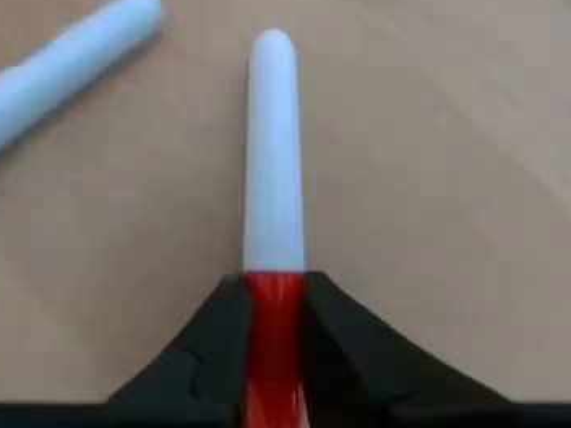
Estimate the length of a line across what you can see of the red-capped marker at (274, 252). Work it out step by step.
Physical size ≈ 1.1 cm
Endpoints: (244, 252), (304, 252)
Apparent size = 304 − 244 = 60 px
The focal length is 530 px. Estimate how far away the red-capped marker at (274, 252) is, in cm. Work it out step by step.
Distance = focal length × physical size ÷ apparent size = 530 × 1.1 ÷ 60 = 9.7 cm
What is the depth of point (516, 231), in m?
0.12
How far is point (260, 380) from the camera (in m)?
0.09
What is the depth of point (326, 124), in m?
0.12
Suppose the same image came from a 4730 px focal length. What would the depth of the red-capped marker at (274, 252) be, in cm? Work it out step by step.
Distance = focal length × physical size ÷ apparent size = 4730 × 1.1 ÷ 60 = 86.7 cm
